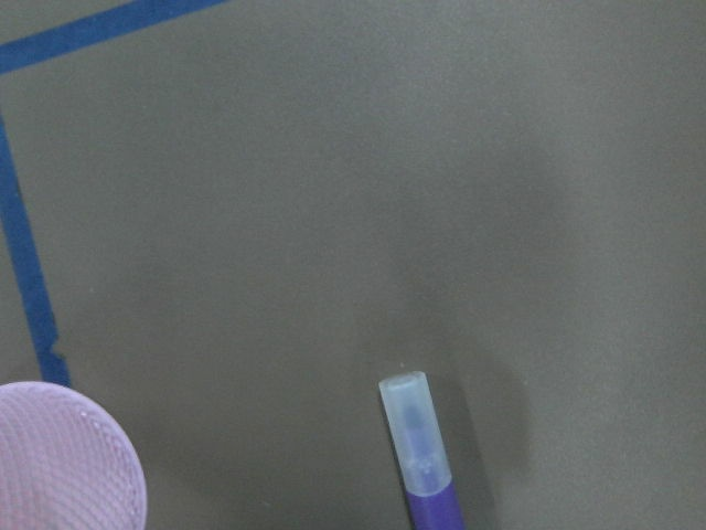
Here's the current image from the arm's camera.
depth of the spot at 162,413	17.9 cm
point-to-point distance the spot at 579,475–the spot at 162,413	14.5 cm
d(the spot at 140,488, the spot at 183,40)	15.5 cm
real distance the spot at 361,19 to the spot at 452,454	15.1 cm
